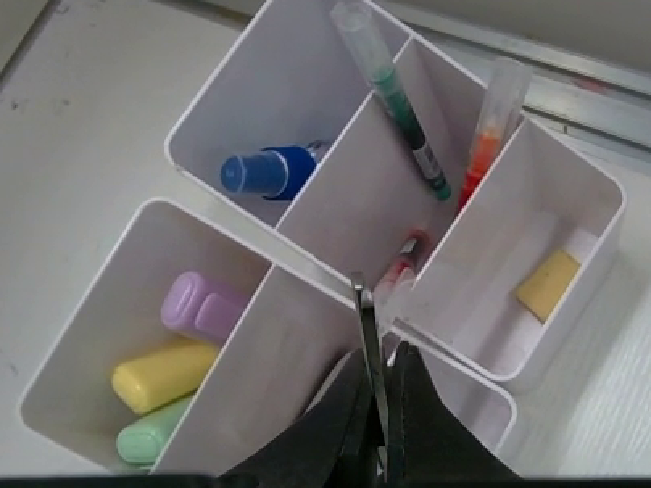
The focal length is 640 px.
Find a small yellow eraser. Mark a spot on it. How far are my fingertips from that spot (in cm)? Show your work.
Where the fingertips would meet: pixel (390, 362), depth ≈ 14.9 cm
Small yellow eraser: pixel (548, 282), depth ≈ 30.6 cm
Forward = object depth − fingertip depth = 30.6 − 14.9 = 15.7 cm
Right of the fingertips ≈ 7.0 cm
Down from the fingertips ≈ -1.8 cm
Total distance = √(forward² + right² + down²) = √(15.7² + 7.0² + (-1.8)²) = 17.3 cm
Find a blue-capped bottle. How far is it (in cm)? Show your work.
Location: (268, 173)
Opposite edges: (269, 147), (269, 198)
Size in pixels = 198 − 147 = 51 px
Real size ≈ 2.0 cm
Depth = focal length × real size ÷ size in pixels = 640 × 2.0 ÷ 51 = 25.1 cm
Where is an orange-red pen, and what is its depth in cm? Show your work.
Location: (485, 134)
Opposite edges: (479, 182), (515, 62)
Size in pixels = √((515 − 479)² + (182 − 62)²) = 125 px
Real size ≈ 4.9 cm
Depth = focal length × real size ÷ size in pixels = 640 × 4.9 ÷ 125 = 25.1 cm
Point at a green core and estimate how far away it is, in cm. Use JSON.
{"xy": [393, 97], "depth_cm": 24.2}
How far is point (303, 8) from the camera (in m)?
0.253
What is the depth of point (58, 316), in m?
0.394
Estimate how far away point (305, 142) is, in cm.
28.5
